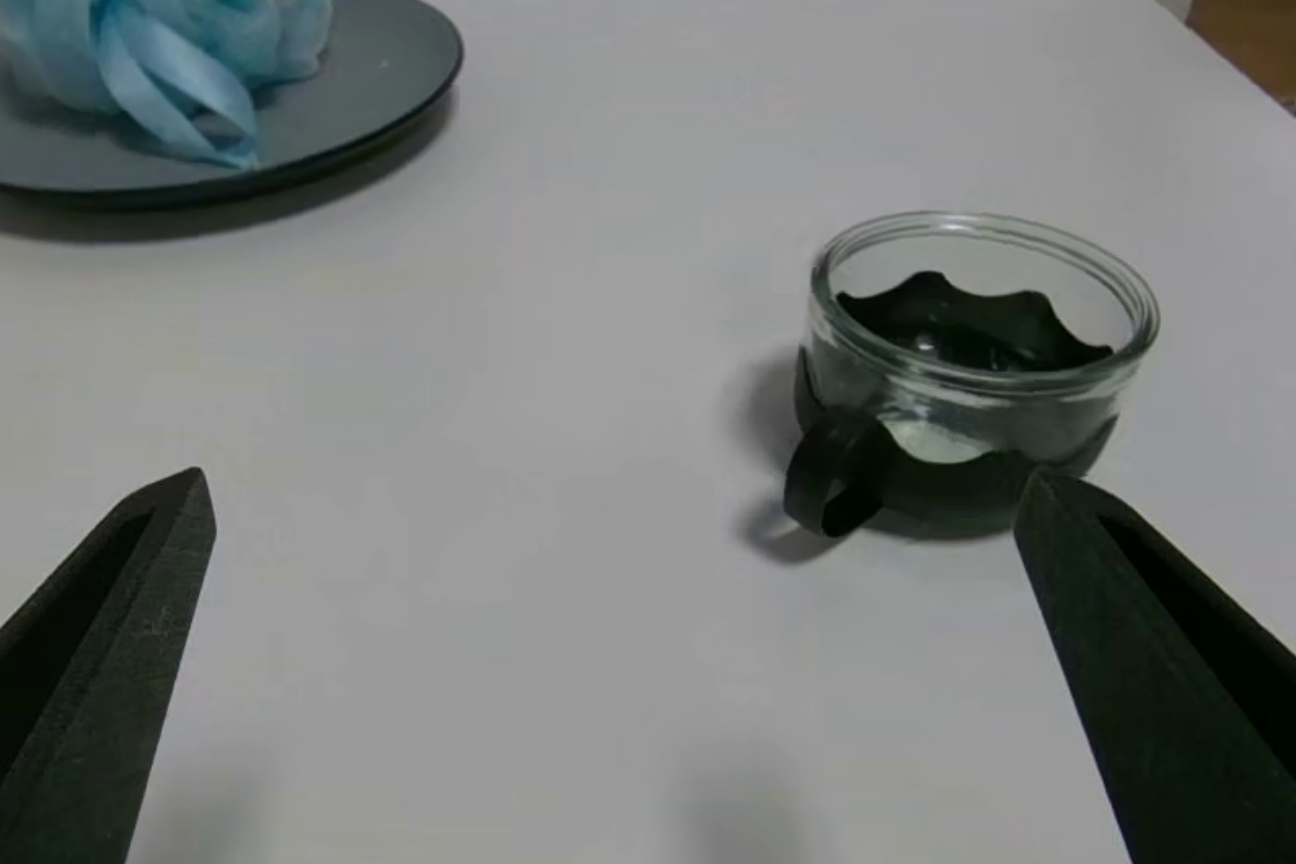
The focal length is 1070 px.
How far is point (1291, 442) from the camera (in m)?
0.285
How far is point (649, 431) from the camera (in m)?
0.296
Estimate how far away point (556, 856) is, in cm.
19.6
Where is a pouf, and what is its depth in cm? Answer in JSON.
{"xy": [163, 18], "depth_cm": 39.2}
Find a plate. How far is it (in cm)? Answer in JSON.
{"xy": [382, 67], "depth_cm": 48.0}
